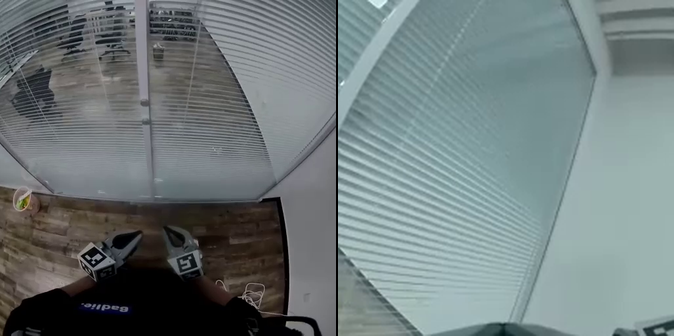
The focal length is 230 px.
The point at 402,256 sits 411 mm from the camera.
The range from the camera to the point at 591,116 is 1153 mm.
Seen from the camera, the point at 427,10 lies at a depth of 440 mm.
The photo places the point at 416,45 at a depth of 433 mm.
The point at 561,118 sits 921 mm from the camera.
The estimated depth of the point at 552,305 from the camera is 787 mm.
